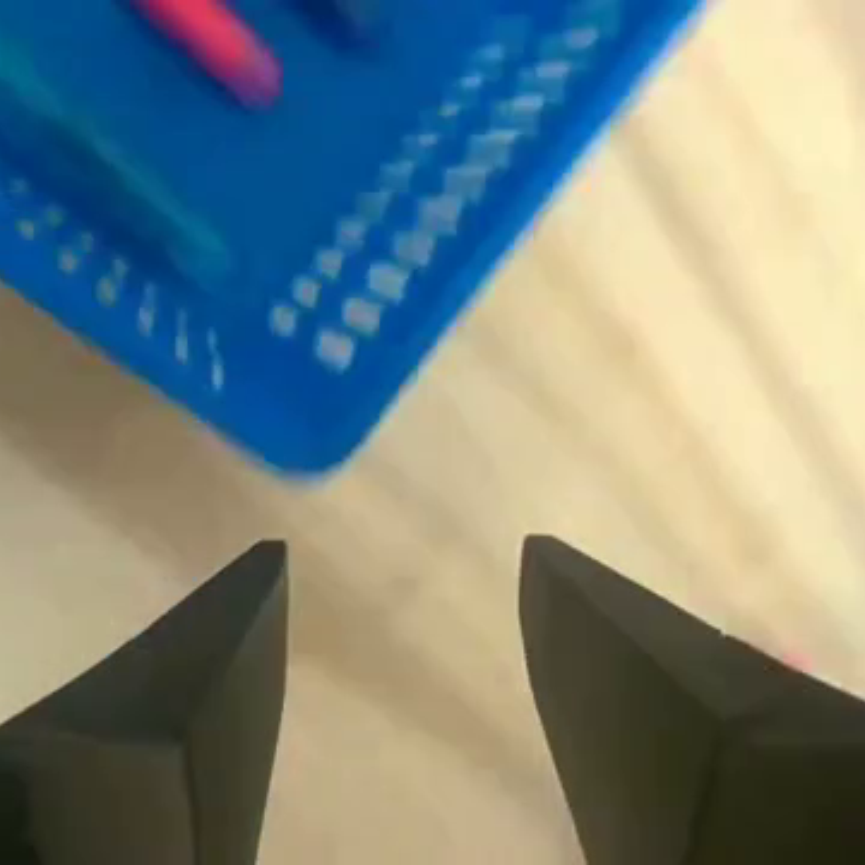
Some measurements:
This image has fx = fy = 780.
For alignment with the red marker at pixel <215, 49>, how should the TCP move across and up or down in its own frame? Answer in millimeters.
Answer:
In the gripper's own frame, pointing the fingers straight at the red marker at pixel <215, 49> calls for a shift of 33 mm left and 73 mm up.
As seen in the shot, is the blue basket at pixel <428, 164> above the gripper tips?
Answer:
Yes.
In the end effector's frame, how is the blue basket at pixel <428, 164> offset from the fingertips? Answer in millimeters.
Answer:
In the end effector's own frame, reaching the blue basket at pixel <428, 164> takes a move of 8 mm right, 52 mm up and 64 mm forward.
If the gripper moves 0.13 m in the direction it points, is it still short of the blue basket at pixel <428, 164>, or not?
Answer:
no
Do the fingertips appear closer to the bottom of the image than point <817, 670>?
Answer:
No.
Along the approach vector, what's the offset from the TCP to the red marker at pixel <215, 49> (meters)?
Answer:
Depth-wise, along the approach, the red marker at pixel <215, 49> lies in front of the fingers by 0.066 m.
